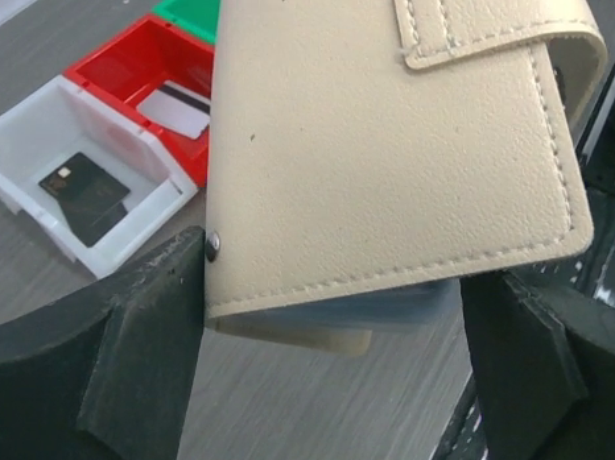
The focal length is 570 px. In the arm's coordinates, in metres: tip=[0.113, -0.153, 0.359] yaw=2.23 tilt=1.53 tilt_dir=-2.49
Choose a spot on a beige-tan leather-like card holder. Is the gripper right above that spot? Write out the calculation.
Beige-tan leather-like card holder: pixel (393, 169)
Spot straight below the gripper: (332, 237)
Offset right in the picture ≈ 0.012 m
Offset up in the picture ≈ -0.008 m (measured parallel to the ground, though from here the point appears above the landing spot)
Picture right, in the arm's axes = (cos(yaw), sin(yaw)) = (cos(2.23), sin(2.23)) = (-0.612, 0.790)
Picture up, in the arm's axes = (-sin(yaw), cos(yaw)) = (-0.790, -0.612)
Move = offset right × picture right + offset up × picture up = 0.012 × (-0.612, 0.790) + (-0.008) × (-0.790, -0.612) = (-0.001, 0.014) m
New position = tip + move = (0.113, -0.153) + (-0.001, 0.014) = (0.112, -0.139) m
Distance to move = √((-0.001)² + 0.014²) = 0.014 m
Lined up (within 0.02 m)? 0.014 < 0.02, so yes
